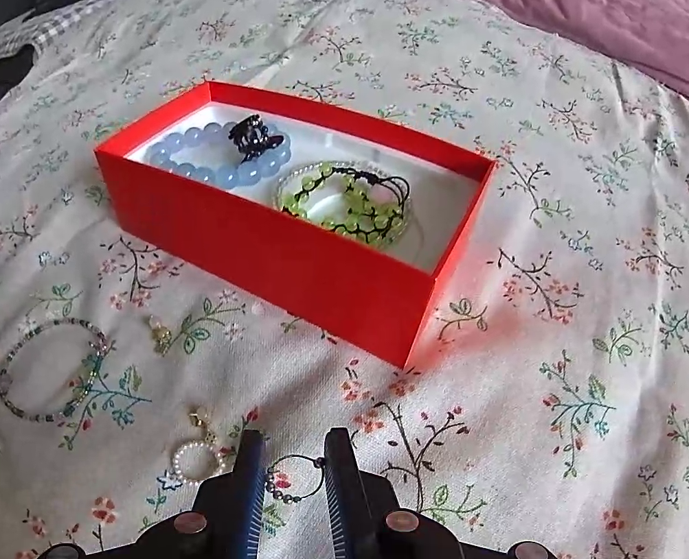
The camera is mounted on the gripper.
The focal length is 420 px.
Guess how far the black clip located at (253, 134) is from the lens.
=> I'd say 0.196 m.
Please tell me the depth of the surface at (279, 40) as seen from the camera.
=> 0.383 m.
Pick the farther one: the small gold earring located at (160, 332) or the gold charm located at (194, 456).
=> The small gold earring is the farther one.
I'd like the distance from the camera to the surface at (643, 440).
=> The surface at (643, 440) sits about 0.156 m away.
how far away is the surface at (181, 269) from the camera in this shot
=> I'd estimate 0.205 m.
Is the surface at (232, 15) located more distant from the camera compared to the surface at (464, 519)? Answer yes or no.
=> Yes.
What depth does the camera see the surface at (77, 499) at?
=> I'd say 0.127 m.
